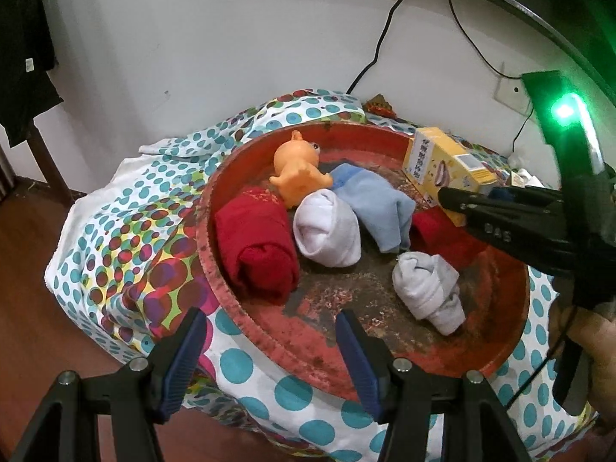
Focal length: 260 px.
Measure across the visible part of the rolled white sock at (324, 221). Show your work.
Physical size: about 6.2 cm
Opposite edges: (322, 189), (329, 267)
Size in the image = sqrt((329 - 322)^2 + (267 - 189)^2) = 78 px
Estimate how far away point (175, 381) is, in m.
0.073
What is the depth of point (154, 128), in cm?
66.4
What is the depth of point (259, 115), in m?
0.410
